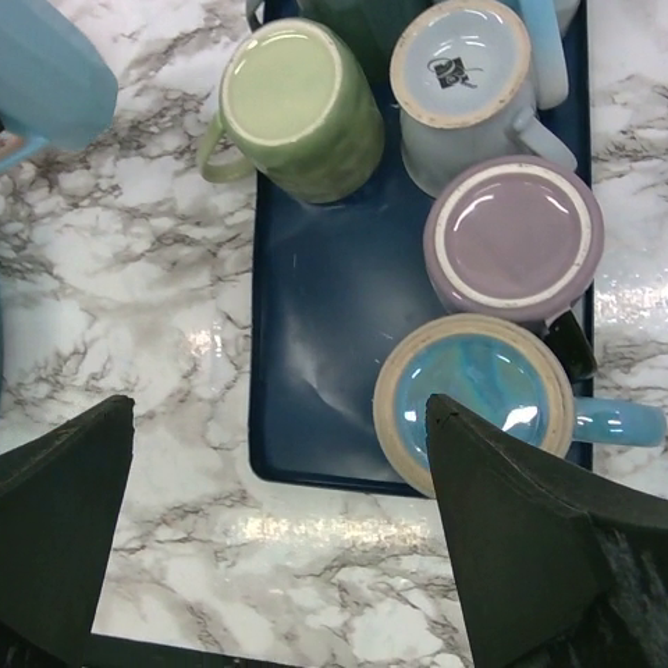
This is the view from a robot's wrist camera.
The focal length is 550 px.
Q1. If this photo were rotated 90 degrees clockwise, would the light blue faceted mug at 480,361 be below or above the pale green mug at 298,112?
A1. below

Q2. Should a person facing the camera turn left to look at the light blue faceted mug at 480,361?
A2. yes

